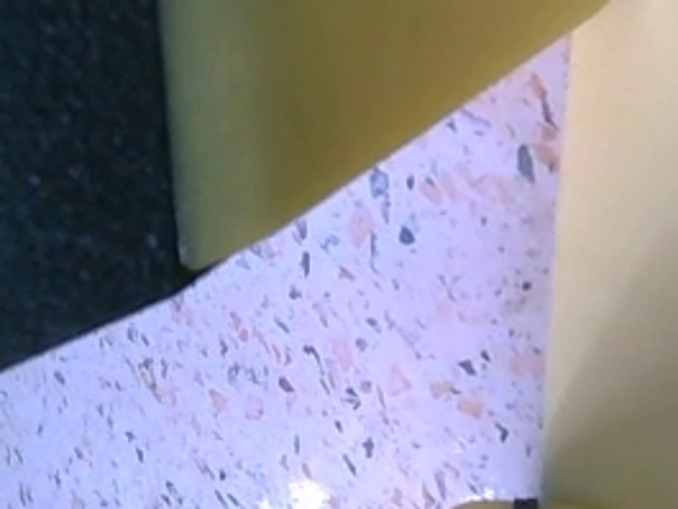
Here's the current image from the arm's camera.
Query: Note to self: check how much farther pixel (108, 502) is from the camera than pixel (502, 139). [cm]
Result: 10.0cm
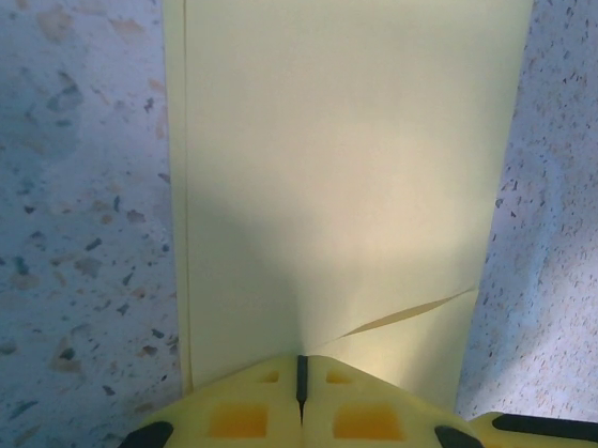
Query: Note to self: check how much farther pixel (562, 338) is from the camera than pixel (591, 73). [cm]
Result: 5.1cm
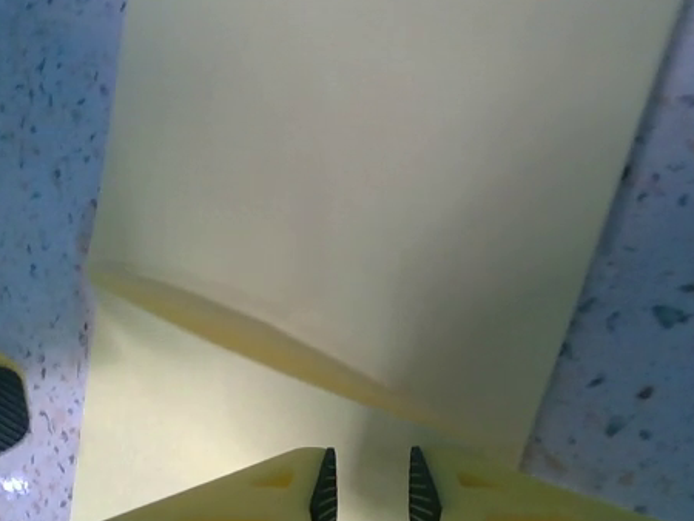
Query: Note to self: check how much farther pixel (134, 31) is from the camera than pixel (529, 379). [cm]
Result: 2.6cm
